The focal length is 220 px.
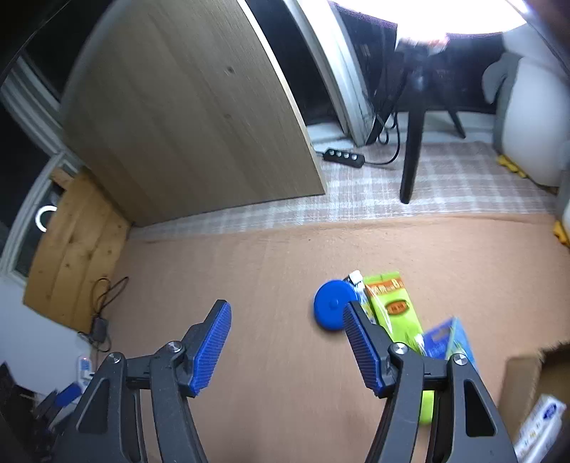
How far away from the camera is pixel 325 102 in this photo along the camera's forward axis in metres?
0.315

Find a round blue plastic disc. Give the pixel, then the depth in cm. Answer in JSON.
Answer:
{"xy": [330, 306], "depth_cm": 21.2}

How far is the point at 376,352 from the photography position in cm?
7.2

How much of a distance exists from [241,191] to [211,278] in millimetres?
151

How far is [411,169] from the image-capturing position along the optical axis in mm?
225

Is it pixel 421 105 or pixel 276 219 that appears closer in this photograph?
pixel 421 105

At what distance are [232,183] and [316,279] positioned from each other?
212mm

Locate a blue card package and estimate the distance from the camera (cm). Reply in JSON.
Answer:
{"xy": [444, 337], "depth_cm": 14.6}

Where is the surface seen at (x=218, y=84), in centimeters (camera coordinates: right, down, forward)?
(-8.5, -20.3, 20.8)

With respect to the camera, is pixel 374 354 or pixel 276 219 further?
pixel 276 219

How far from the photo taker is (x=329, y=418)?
16.7 centimetres

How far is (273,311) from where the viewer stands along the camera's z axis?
0.252 meters

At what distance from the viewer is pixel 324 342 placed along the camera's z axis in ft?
0.692

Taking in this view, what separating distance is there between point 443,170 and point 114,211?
2.664 feet

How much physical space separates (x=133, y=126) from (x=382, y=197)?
42.9 centimetres

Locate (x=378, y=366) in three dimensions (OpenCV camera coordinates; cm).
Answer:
(3.4, 4.3, 6.7)

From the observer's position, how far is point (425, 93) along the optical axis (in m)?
0.161

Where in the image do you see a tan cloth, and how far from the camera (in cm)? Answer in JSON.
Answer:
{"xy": [271, 256], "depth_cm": 29.2}

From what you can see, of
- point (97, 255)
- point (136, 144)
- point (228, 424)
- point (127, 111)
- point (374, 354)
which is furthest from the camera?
point (97, 255)

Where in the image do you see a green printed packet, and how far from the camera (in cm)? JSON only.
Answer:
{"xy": [392, 306], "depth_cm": 18.1}

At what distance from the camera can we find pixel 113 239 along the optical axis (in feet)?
1.712
